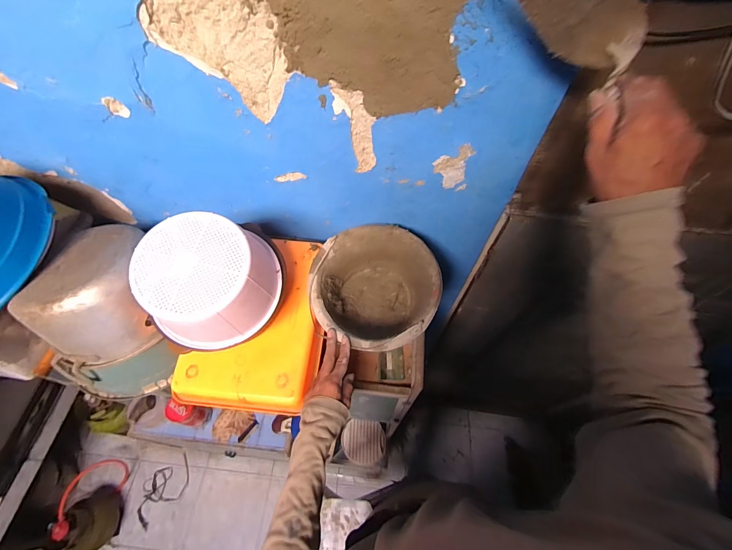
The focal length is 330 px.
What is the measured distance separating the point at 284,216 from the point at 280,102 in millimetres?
268

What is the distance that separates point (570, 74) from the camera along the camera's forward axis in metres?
0.422

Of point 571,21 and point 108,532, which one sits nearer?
point 571,21

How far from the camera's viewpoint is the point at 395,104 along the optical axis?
0.486 metres

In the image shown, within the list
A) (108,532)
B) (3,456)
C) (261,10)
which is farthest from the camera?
(108,532)

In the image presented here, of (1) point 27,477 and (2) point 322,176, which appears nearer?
(2) point 322,176

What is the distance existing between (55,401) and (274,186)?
1.881 m

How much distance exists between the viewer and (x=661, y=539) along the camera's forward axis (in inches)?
7.85

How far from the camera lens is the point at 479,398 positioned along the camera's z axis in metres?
1.327

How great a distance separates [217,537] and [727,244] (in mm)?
2654

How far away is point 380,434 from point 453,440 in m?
0.926

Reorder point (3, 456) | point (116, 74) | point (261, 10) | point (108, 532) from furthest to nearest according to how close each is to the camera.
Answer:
point (108, 532) → point (3, 456) → point (116, 74) → point (261, 10)

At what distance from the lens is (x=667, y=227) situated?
300 mm

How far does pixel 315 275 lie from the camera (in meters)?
0.651

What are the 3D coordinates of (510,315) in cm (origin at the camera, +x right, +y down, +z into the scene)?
(45.5, 12.7, 104.6)

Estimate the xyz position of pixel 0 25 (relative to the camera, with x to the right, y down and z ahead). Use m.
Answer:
(-0.486, -0.331, 0.440)

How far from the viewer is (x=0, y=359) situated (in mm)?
597

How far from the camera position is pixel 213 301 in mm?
446

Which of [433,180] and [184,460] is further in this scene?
[184,460]

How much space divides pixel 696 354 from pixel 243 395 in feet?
2.002

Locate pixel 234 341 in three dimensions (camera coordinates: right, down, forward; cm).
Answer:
(-20.9, 10.7, 52.9)

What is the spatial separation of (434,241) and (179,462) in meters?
2.247

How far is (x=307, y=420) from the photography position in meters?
0.514
